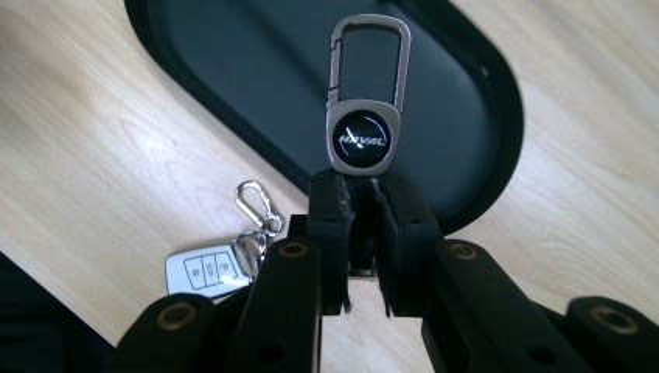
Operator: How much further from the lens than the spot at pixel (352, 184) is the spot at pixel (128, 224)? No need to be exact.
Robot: About 147 mm
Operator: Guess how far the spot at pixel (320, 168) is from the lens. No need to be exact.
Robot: About 251 mm
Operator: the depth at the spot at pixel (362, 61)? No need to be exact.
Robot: About 243 mm
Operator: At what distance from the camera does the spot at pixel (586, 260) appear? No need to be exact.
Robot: About 257 mm
